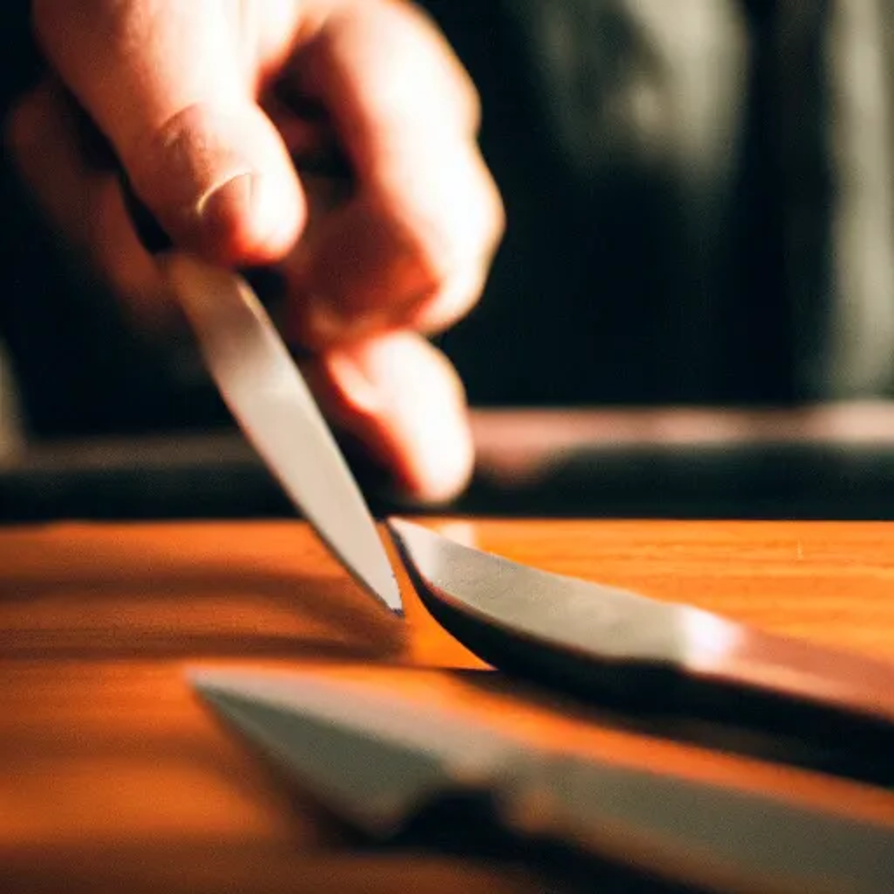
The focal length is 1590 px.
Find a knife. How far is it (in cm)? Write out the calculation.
Pixel: (273, 405)
Endpoints: (123, 178), (398, 612)
Size in the image = sqrt((398 - 123)**2 + (612 - 178)**2) = 514 px
Physical size ~ 10.5 cm
Distance = focal length * physical size / size in the image = 1590 * 10.5 / 514 = 32.5 cm
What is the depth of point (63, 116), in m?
0.48
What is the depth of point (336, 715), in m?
0.25
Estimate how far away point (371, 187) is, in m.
0.46
